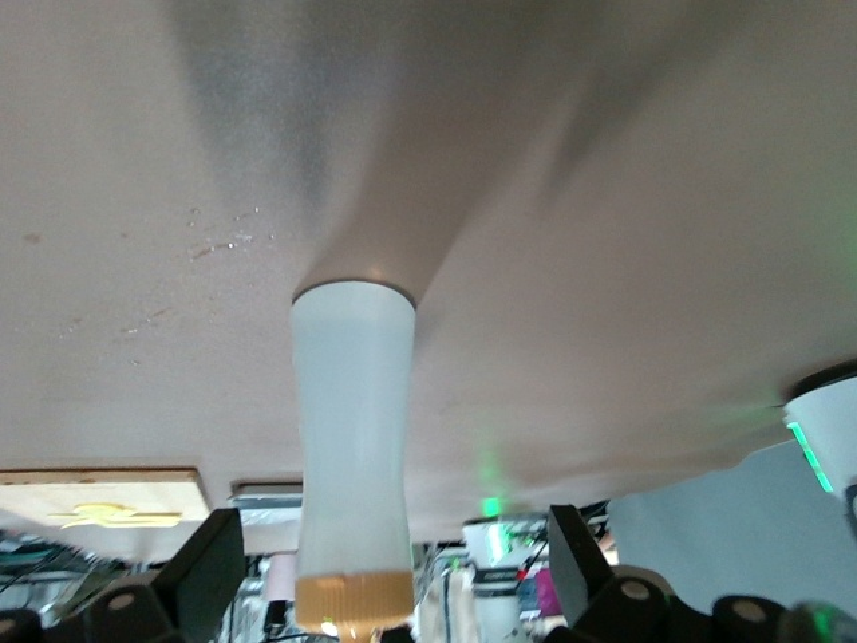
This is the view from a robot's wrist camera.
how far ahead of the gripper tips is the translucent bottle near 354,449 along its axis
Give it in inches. Approximately 3.1 in.
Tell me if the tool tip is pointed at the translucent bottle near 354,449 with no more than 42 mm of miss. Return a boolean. True
